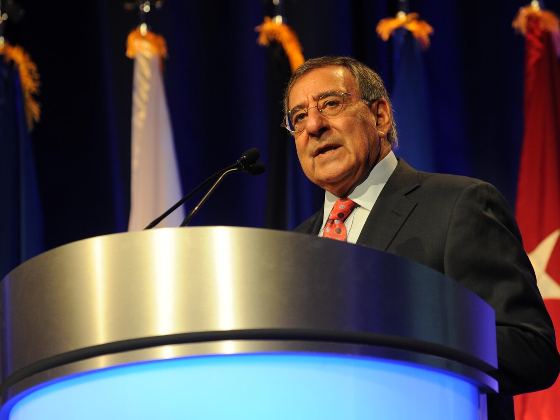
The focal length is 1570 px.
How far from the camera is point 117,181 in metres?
8.06

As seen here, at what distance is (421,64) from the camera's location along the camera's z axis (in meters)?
7.42

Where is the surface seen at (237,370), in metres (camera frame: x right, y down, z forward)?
(-0.05, 0.18, 1.81)

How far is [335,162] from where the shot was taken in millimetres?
4215

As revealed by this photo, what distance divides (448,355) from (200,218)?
6114 mm

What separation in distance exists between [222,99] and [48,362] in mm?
6554

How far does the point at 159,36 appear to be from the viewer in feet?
26.5

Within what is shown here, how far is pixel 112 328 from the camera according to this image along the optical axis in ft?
5.98

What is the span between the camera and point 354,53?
316 inches

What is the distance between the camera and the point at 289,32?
766cm

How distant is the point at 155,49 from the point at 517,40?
1.80m

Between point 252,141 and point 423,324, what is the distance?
6.21 meters

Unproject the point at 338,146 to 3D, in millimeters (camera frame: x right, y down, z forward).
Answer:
(161, -173, 4289)

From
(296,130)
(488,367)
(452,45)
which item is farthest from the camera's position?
(452,45)

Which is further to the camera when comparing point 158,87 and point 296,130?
point 158,87

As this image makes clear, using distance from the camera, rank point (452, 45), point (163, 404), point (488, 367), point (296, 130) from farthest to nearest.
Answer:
point (452, 45)
point (296, 130)
point (488, 367)
point (163, 404)

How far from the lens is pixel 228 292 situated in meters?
1.81

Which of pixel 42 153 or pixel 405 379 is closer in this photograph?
pixel 405 379

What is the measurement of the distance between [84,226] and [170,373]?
628 cm

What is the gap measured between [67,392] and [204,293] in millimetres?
241

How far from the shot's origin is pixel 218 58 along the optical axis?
28.1 feet

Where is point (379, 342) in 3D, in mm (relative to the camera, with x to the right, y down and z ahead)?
(122, 162, 1917)

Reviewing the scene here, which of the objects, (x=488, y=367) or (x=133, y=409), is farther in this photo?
(x=488, y=367)
